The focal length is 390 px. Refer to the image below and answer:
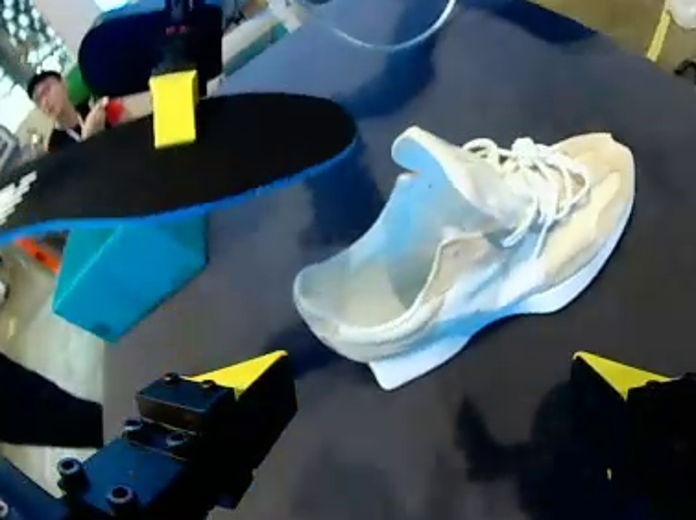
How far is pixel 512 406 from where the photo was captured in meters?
0.260

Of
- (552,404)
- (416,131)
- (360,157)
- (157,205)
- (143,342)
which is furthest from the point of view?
(143,342)

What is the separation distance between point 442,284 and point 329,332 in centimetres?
8.3

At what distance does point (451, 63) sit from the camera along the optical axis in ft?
1.613

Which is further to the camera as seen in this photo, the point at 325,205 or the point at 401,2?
the point at 401,2

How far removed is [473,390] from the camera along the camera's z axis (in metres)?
0.283

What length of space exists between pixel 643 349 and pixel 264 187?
0.271 m

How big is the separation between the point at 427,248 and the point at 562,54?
330mm

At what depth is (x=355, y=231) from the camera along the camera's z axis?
430mm

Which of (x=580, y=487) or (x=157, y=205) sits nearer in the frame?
(x=157, y=205)

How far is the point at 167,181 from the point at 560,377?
27.8cm

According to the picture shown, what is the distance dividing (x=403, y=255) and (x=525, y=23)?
1.412 feet

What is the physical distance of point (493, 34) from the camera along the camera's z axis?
47.7 cm

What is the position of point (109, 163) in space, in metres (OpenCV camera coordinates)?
(-0.119, -0.041, 0.161)

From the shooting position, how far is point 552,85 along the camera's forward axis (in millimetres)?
375

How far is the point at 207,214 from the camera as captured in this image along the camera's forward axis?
62.9cm

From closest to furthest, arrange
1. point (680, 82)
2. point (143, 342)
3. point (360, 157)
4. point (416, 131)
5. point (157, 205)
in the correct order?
point (157, 205), point (416, 131), point (680, 82), point (360, 157), point (143, 342)

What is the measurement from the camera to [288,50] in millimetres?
845

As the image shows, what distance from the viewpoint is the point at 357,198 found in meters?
0.455

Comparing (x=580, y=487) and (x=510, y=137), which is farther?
(x=510, y=137)

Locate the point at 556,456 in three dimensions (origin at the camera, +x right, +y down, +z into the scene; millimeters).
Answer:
(138, 147, 225)

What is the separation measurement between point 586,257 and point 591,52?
0.310m

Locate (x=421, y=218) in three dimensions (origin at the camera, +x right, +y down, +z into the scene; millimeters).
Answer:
(56, -31, 291)
